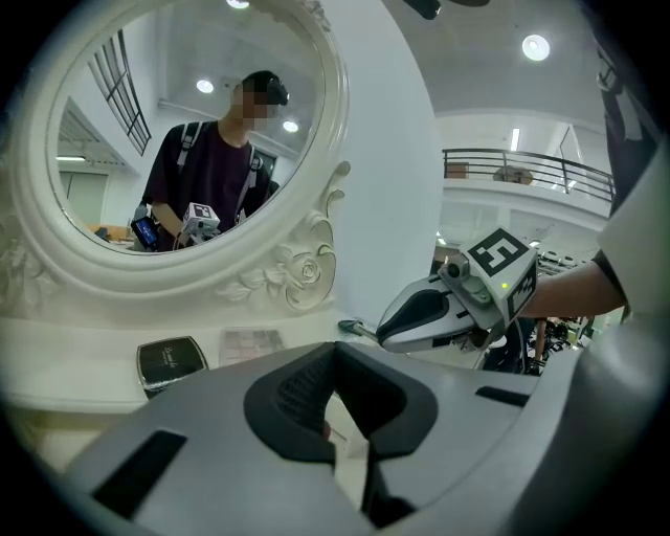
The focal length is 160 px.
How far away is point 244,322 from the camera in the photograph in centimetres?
22.2

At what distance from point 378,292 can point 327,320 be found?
1.216 ft

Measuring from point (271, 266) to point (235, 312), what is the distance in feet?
0.302

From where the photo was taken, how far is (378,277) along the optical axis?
59.3cm

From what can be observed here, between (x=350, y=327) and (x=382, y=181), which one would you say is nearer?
(x=350, y=327)

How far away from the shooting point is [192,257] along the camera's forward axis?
15.3 cm

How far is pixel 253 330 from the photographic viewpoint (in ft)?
0.692

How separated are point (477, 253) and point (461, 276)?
1.31 inches

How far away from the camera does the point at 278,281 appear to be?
0.256m

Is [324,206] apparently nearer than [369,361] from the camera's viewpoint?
No

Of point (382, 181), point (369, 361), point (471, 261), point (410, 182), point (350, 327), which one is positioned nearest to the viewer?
point (369, 361)

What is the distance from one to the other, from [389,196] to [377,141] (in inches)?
7.50

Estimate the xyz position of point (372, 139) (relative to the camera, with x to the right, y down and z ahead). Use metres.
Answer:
(0.107, -0.352, 0.368)

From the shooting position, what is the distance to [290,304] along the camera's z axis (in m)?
0.280

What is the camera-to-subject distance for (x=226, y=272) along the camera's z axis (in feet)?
0.611

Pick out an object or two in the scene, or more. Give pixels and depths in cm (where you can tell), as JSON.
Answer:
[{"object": "palette", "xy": [250, 344], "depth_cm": 17.8}, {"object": "compact", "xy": [171, 362]}]

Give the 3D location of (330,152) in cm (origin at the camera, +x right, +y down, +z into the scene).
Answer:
(-0.6, -21.2, 25.9)

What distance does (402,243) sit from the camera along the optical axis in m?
0.710
